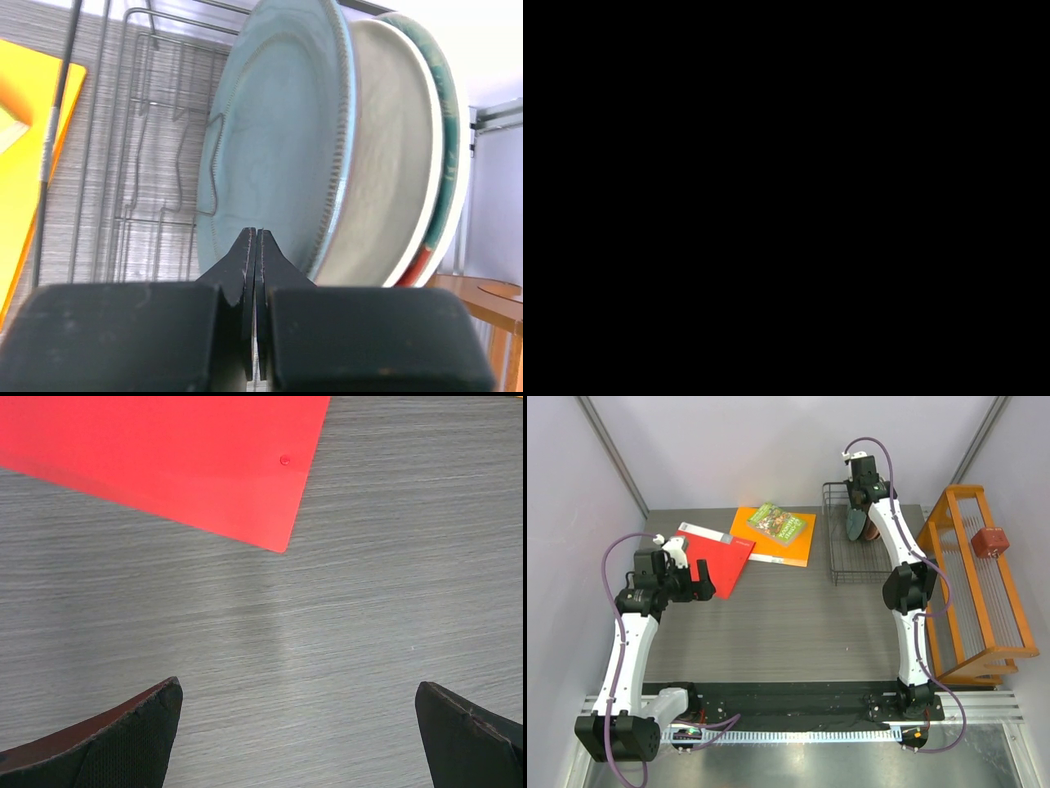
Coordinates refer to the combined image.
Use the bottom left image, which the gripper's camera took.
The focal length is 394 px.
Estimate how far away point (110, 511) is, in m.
0.312
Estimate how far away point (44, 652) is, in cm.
30.7
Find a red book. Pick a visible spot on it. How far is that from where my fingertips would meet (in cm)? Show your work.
Where the fingertips would meet: pixel (302, 686), depth ~ 14.9 cm
Red book: pixel (160, 446), depth ~ 31.0 cm
Ahead = object depth - fingertip depth = 31.0 - 14.9 = 16.1 cm
Right of the fingertips ~ -11.7 cm
Down from the fingertips ~ -17.1 cm
Straight-line distance = sqrt(ahead**2 + right**2 + down**2) = sqrt(16.1**2 + (-11.7)**2 + (-17.1)**2) = 26.2 cm
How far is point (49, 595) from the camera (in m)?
0.306
